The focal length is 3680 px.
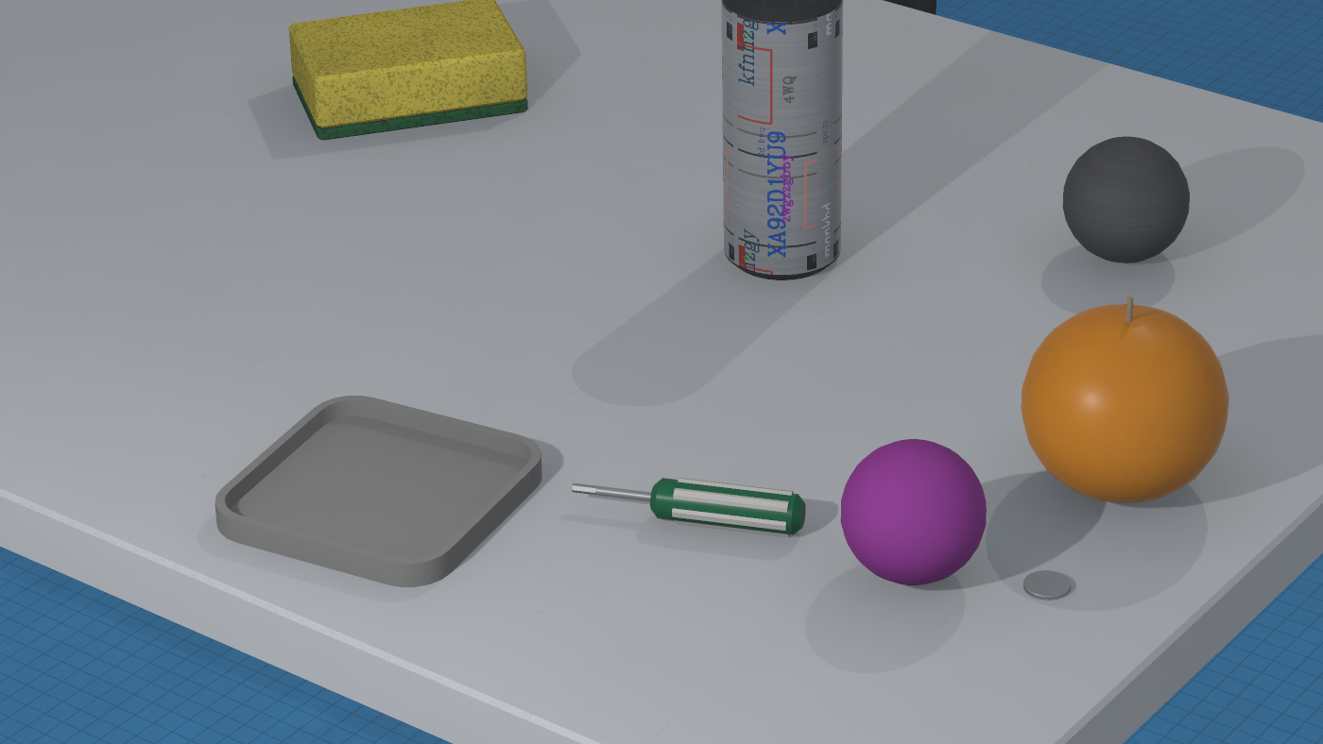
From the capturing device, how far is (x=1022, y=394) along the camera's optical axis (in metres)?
1.48

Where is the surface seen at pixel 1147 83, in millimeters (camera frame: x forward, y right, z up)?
(1821, 241, 143)

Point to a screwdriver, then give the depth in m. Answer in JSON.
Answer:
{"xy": [716, 504], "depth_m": 1.464}

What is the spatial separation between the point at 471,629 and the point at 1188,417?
0.29 m

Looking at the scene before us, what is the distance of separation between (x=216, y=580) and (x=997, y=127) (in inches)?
20.28

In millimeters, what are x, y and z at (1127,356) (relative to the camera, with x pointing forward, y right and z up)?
(1444, 183, 6)

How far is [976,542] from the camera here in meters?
1.42

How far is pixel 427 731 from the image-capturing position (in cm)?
140.4

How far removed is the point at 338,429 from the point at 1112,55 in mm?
1840

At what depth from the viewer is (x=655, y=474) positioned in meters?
1.51

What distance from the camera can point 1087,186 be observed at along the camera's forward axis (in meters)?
1.63

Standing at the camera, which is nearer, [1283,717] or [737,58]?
[737,58]

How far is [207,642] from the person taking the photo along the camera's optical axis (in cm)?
249.6

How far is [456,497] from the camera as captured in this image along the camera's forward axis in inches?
58.76

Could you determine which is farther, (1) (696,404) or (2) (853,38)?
(2) (853,38)

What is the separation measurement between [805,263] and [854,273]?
0.084ft

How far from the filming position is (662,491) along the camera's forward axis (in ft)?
4.82
